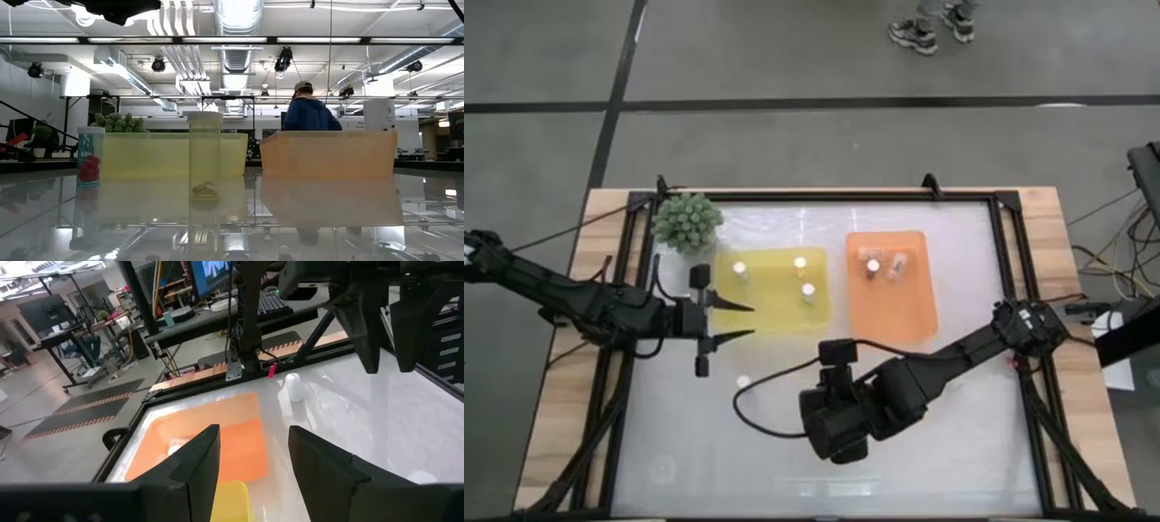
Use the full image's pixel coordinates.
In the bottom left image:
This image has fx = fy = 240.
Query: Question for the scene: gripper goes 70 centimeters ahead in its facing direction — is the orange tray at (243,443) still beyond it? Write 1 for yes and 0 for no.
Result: 0
